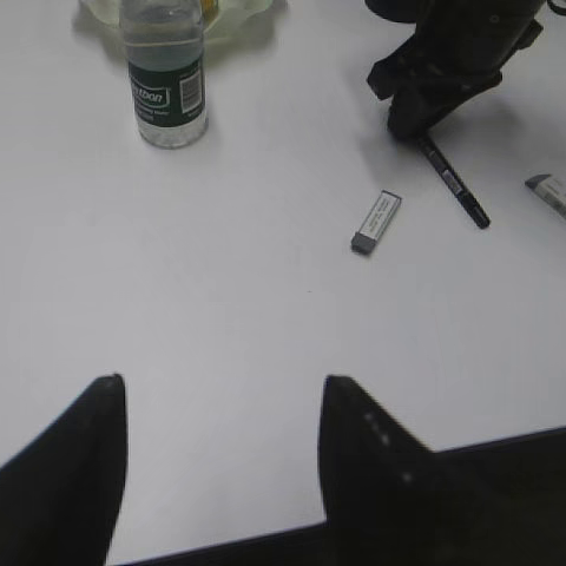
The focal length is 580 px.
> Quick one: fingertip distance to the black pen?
401 millimeters
